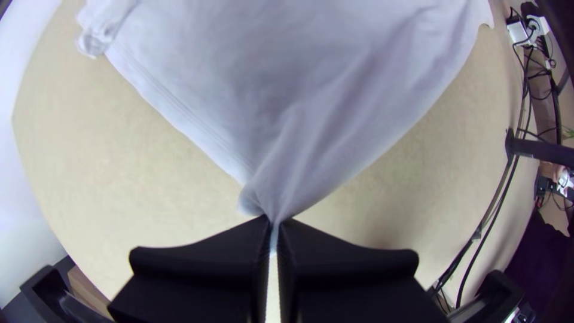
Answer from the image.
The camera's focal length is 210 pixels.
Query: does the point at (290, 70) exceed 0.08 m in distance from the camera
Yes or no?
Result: Yes
